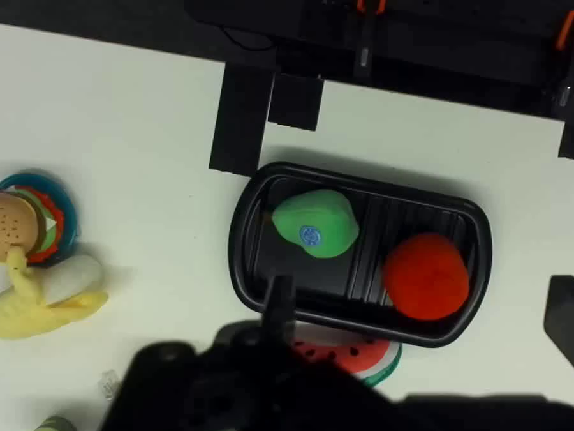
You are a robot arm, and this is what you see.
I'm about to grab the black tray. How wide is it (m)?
0.150 m
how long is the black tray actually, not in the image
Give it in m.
0.258 m
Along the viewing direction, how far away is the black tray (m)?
0.491 m
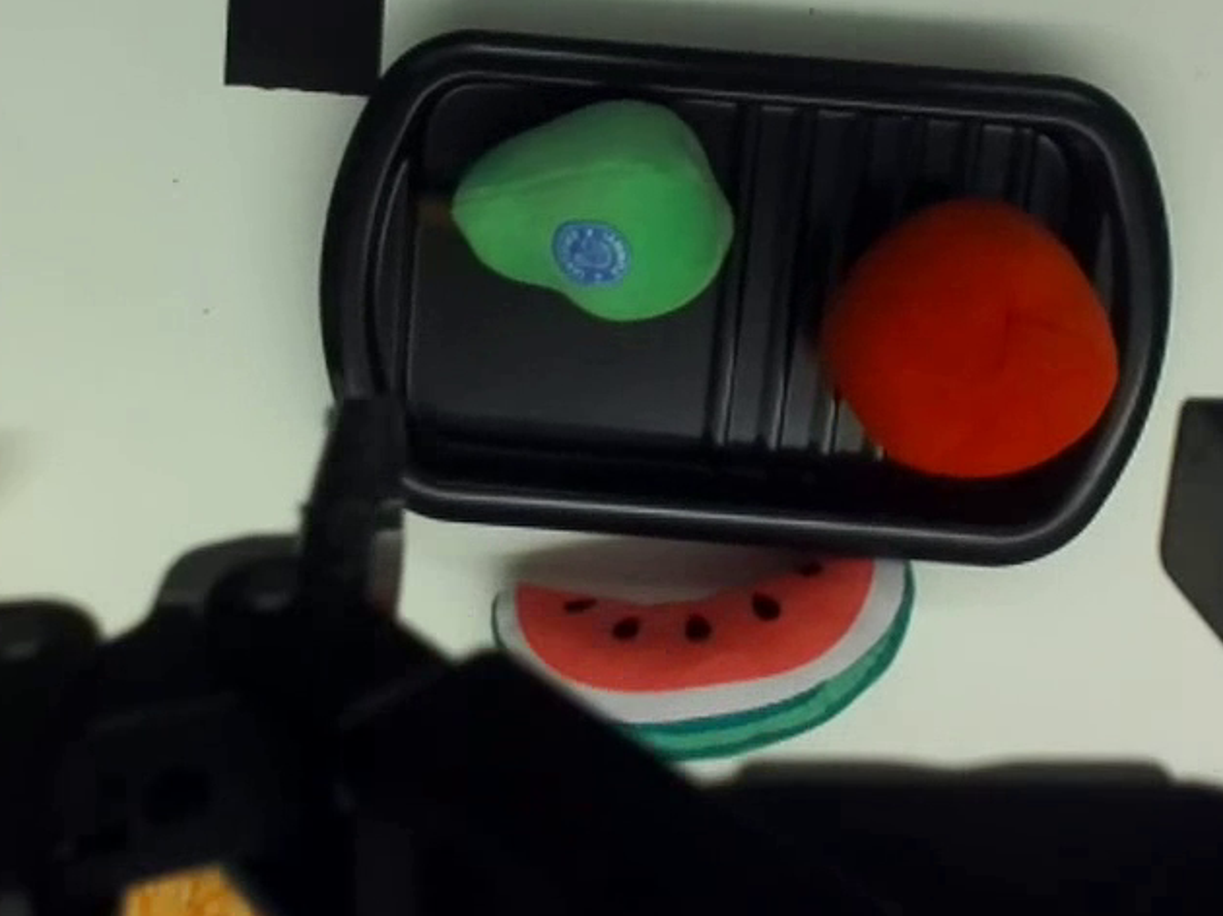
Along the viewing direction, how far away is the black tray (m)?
0.468 m
